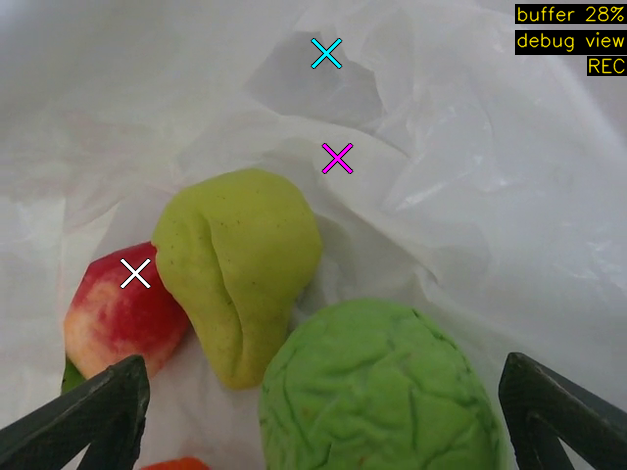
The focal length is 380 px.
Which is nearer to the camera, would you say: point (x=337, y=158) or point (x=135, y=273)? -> Point (x=135, y=273)
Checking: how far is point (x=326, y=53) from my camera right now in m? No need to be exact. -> 0.23 metres
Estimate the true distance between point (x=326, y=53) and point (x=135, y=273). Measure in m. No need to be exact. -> 0.17 metres
